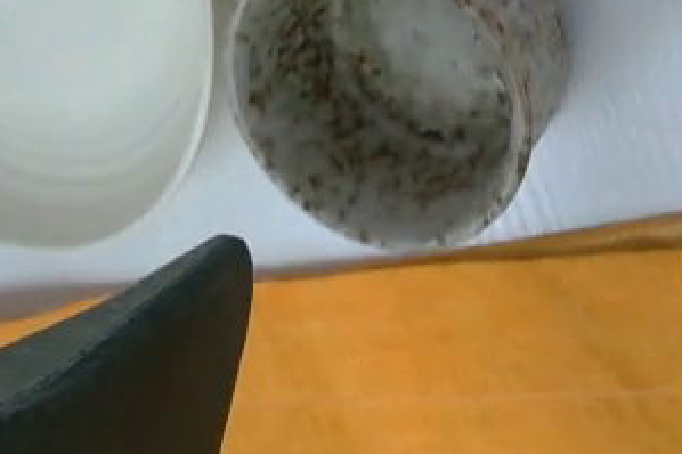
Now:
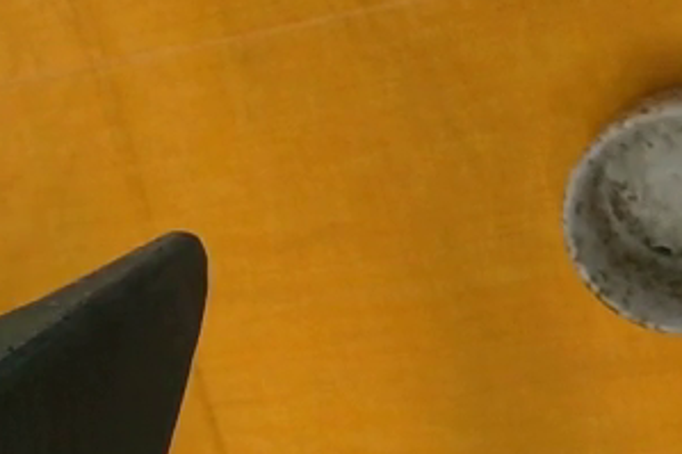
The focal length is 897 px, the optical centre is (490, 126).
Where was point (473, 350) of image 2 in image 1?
out of view
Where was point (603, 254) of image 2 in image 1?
out of view
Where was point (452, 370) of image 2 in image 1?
out of view
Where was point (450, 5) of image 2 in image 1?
out of view
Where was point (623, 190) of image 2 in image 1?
out of view
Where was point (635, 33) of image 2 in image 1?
out of view
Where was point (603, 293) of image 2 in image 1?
out of view
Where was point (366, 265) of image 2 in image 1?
out of view
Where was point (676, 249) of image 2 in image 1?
out of view
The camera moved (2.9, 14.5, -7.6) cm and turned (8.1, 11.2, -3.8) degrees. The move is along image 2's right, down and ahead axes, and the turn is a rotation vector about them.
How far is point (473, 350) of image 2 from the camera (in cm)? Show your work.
In image 1: out of view, so can't triangulate
Depth by eye ≈ 33.1 cm
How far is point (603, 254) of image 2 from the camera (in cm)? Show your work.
In image 1: out of view, so can't triangulate
Depth by eye ≈ 28.4 cm
